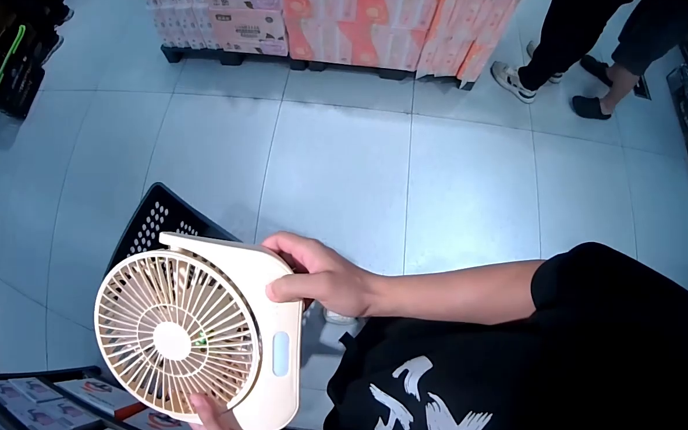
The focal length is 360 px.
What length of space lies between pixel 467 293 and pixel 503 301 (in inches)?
1.47

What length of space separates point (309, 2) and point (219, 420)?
4.269 feet

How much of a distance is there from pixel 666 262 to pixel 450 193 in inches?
55.92

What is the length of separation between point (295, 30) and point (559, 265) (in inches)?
54.86

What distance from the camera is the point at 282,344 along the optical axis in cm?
32.0

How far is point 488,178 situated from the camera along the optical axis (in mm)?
1520

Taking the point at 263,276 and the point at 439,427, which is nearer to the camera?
the point at 439,427

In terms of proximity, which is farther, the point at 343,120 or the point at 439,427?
the point at 343,120

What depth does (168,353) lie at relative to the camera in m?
0.29

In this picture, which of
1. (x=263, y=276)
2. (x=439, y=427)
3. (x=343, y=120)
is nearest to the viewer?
(x=439, y=427)

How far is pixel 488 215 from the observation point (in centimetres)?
148.9

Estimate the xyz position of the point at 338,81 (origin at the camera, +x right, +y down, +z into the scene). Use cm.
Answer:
(-4.3, -64.0, 166.8)

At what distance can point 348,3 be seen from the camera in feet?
3.80

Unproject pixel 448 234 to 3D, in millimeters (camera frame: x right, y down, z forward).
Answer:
(434, 85, 1461)

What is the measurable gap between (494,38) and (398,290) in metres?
1.27

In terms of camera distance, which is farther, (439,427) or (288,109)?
(288,109)

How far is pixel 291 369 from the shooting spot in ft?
1.06

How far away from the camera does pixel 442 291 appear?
326 millimetres

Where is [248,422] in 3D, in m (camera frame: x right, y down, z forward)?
(-0.107, 0.207, 0.310)

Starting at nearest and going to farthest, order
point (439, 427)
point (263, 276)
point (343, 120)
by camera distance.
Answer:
1. point (439, 427)
2. point (263, 276)
3. point (343, 120)

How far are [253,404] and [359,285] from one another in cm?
16.7

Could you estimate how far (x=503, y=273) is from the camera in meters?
0.34

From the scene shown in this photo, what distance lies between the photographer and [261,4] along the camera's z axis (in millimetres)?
1253
